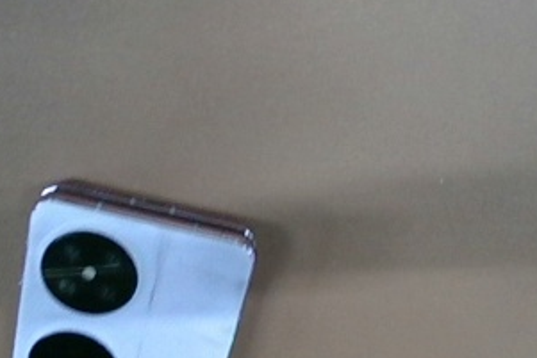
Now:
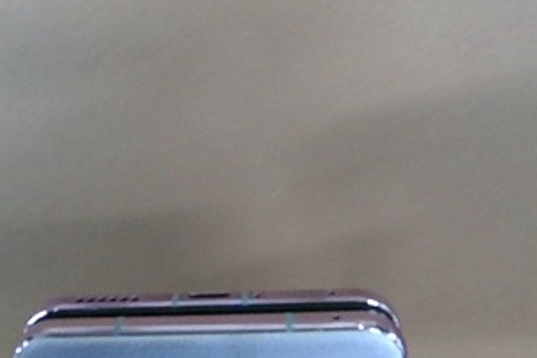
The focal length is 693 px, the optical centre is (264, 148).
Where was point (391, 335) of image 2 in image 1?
moved
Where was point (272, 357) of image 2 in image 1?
moved
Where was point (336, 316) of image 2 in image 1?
moved
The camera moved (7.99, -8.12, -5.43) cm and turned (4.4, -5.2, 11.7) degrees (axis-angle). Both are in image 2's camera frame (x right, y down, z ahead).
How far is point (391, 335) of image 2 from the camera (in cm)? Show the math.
In image 1: it moved, so can't triangulate
Depth by eye ≈ 12.9 cm
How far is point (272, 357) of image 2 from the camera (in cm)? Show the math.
In image 1: it moved, so can't triangulate
Depth by eye ≈ 12.8 cm
